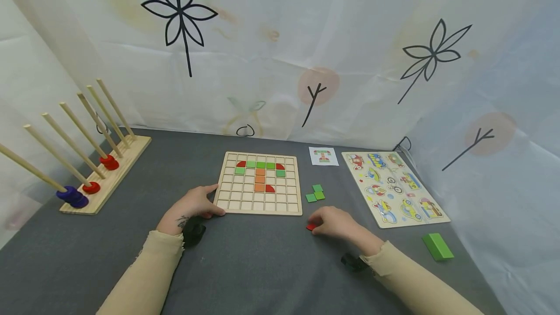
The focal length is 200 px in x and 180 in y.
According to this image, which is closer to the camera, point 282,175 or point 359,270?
point 359,270

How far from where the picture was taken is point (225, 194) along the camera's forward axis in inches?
20.95

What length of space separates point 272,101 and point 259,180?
261 millimetres

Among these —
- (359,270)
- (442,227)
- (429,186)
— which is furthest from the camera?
(429,186)

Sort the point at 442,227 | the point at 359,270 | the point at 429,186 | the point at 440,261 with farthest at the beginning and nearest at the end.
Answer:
the point at 429,186 → the point at 442,227 → the point at 440,261 → the point at 359,270

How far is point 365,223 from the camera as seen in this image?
1.715 feet

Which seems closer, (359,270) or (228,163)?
(359,270)

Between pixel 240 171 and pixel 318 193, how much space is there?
0.760 feet

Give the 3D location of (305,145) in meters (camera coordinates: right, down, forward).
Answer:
(0.083, -0.045, 0.719)

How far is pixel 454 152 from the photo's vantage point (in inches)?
22.78

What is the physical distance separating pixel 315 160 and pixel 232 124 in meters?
0.302

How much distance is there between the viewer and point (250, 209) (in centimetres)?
51.2

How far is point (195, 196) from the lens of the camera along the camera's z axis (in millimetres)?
436

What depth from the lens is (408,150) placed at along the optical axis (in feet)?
2.504

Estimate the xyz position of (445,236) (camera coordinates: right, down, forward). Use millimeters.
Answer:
(433, 234, 541)

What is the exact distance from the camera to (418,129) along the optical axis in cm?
70.8

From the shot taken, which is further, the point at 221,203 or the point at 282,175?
the point at 282,175

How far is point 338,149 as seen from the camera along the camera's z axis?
2.377ft

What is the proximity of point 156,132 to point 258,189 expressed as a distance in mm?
413

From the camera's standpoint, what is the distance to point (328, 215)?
0.427 metres

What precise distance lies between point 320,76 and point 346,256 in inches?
18.42

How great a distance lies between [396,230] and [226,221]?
43.1 cm

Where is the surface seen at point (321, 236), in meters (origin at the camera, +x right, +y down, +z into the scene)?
(0.093, 0.203, 0.471)
